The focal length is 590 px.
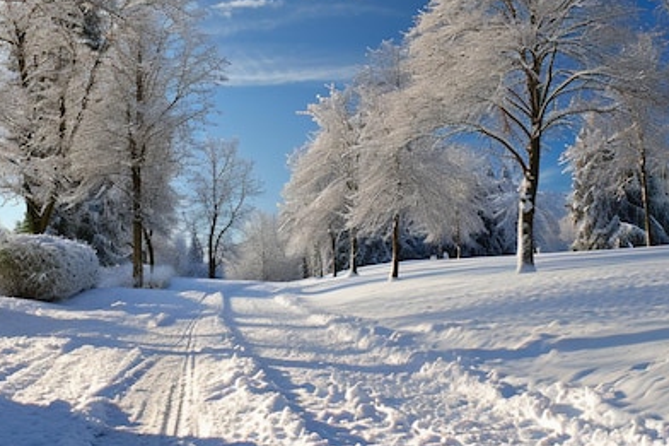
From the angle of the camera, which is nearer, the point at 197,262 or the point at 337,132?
the point at 337,132

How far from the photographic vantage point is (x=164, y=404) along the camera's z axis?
5991 mm

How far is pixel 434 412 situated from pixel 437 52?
11.9 meters

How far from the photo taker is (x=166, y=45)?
20382 millimetres

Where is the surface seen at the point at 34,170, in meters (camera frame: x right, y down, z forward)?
(-8.22, -1.44, 15.31)

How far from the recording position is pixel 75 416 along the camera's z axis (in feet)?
17.3

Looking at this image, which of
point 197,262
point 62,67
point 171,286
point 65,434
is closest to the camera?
point 65,434

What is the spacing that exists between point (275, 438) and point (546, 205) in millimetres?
46666

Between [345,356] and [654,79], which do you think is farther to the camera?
[654,79]

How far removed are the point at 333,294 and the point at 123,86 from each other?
10.0m

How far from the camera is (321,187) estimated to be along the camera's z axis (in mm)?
30565

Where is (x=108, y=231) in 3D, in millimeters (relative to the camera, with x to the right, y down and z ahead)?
(-12202, 477, 30785)

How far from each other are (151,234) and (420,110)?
73.4 ft

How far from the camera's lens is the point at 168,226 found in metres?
33.6

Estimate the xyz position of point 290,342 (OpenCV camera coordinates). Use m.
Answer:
(-0.74, 1.95, 9.88)

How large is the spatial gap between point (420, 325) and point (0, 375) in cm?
658

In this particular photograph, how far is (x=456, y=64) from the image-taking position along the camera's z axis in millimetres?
15415

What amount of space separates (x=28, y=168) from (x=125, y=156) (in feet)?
21.8

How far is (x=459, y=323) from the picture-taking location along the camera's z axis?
984 centimetres

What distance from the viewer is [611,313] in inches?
353

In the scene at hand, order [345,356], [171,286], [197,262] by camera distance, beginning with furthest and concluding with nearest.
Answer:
1. [197,262]
2. [171,286]
3. [345,356]

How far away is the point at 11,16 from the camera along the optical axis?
9300 millimetres

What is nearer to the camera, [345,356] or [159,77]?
[345,356]
